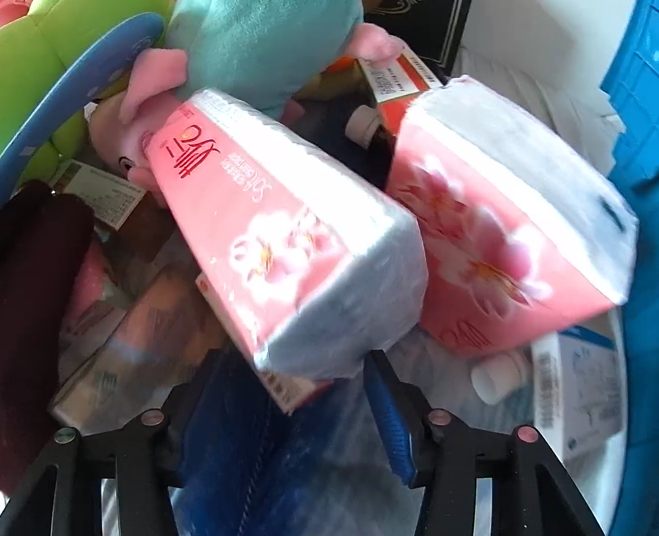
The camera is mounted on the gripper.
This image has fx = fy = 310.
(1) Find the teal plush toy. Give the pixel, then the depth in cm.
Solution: column 262, row 24, 9.6 cm
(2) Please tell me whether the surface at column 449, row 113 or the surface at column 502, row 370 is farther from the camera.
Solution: The surface at column 502, row 370 is more distant.
